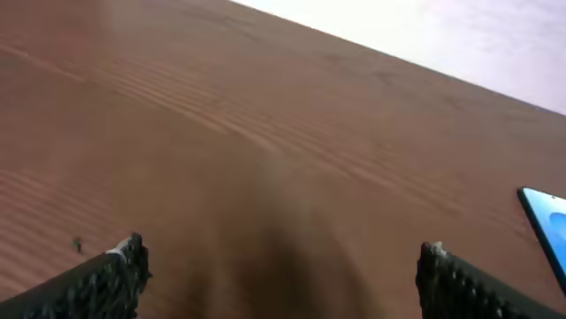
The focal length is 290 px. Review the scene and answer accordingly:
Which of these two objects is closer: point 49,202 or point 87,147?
point 49,202

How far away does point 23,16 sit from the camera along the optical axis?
355 mm

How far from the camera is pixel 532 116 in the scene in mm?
481

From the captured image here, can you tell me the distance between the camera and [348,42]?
1.741 ft

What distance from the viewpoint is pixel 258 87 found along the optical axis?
359 mm

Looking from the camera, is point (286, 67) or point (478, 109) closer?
point (286, 67)

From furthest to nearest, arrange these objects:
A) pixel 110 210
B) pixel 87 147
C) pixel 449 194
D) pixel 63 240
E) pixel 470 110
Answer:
1. pixel 470 110
2. pixel 449 194
3. pixel 87 147
4. pixel 110 210
5. pixel 63 240

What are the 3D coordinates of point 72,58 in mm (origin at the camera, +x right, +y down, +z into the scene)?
(-239, -114, 319)

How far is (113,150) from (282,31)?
0.361 meters

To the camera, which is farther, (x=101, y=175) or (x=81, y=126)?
(x=81, y=126)

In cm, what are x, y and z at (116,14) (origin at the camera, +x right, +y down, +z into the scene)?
(-24.5, -21.0, 41.2)

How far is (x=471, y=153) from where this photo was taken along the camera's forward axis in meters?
0.362

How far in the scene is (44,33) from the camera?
34.0cm

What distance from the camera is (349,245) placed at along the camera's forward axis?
230mm

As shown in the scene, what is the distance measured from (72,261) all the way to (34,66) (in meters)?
0.235

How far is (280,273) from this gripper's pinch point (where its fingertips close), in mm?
116

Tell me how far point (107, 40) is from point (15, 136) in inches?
7.23

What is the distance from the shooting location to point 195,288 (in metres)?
0.183

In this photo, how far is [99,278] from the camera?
0.074 m

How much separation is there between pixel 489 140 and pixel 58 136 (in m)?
0.500

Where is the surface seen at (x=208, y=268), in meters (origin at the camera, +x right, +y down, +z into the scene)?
(-0.052, 0.073, 0.194)

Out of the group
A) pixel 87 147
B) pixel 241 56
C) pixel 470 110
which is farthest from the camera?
pixel 470 110

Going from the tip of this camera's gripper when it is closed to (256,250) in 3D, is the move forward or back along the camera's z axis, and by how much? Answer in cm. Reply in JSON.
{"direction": "forward", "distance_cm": 11.5}

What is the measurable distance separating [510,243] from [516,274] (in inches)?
1.36

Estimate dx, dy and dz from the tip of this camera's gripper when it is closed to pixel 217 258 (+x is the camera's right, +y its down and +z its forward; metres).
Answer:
(-0.046, 0.035, 0.105)

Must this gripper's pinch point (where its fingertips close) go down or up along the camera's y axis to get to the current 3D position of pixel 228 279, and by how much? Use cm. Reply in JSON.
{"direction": "down", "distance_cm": 4.6}

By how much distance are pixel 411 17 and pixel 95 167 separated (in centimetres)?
50.8
